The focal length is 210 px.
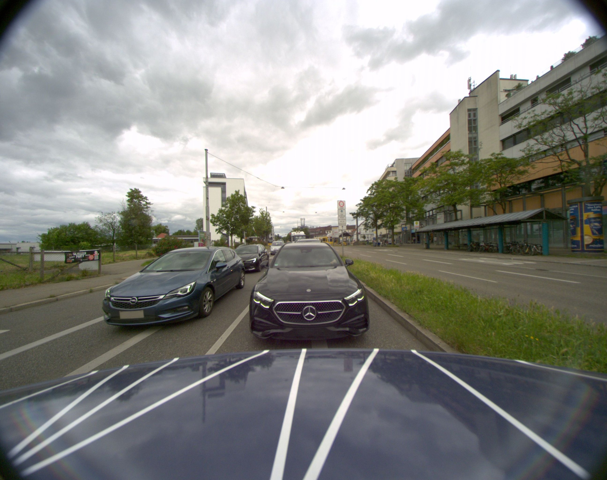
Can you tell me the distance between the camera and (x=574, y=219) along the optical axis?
603 inches

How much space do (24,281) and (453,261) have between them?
24.8m

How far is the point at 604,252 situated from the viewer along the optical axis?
16.6 m

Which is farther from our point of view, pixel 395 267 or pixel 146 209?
pixel 146 209

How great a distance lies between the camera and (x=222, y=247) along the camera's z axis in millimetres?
24020

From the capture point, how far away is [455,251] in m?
24.1

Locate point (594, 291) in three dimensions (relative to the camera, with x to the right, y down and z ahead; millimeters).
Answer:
(9537, 1609, 7020)

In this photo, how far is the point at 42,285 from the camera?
8.04m

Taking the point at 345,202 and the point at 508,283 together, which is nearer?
the point at 508,283

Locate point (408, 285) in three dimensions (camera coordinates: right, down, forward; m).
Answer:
(2.86, 1.19, 5.85)

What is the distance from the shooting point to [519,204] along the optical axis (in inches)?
1060

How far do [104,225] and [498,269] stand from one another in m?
62.9

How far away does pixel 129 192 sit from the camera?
5029cm

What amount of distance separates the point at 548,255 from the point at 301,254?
22434mm

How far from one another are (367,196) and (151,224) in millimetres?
49378

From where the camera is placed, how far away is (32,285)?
309 inches

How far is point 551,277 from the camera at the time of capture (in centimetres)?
949

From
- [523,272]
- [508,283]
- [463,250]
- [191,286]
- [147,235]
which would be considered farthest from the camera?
[147,235]

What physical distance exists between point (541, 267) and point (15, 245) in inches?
2906

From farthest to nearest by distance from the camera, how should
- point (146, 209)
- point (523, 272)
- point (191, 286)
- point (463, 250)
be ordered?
point (146, 209)
point (463, 250)
point (523, 272)
point (191, 286)

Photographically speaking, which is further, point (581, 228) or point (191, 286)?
point (581, 228)

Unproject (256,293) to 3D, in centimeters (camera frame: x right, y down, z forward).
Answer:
(-82, 86, 362)

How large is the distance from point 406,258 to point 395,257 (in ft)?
3.30
